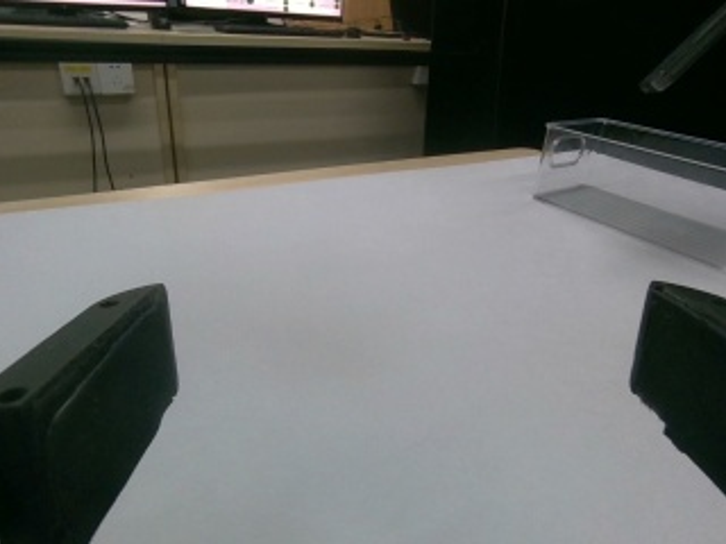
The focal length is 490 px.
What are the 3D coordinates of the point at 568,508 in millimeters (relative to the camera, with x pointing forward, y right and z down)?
(182, 75, 87)

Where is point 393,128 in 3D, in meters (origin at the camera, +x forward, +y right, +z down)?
(1.869, 0.114, -0.547)

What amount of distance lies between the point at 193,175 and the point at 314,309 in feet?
4.533

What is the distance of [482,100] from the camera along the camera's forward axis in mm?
1490

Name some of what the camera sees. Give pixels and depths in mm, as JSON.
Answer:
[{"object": "tray", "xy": [688, 180], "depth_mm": 378}]

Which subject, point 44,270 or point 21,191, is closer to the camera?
point 44,270

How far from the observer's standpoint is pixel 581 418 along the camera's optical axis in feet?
0.733

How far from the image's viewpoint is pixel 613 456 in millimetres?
205

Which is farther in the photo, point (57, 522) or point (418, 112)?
point (418, 112)

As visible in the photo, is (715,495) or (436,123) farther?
(436,123)

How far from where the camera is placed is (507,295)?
319 mm

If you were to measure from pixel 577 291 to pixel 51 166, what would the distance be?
4.581 ft

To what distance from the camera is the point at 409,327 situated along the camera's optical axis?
279 millimetres

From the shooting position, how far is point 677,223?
0.393m

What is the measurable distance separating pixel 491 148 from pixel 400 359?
57.67 inches

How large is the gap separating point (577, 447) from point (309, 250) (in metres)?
0.216

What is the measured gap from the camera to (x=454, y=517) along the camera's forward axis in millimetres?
175

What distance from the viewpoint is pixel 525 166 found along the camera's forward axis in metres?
0.592
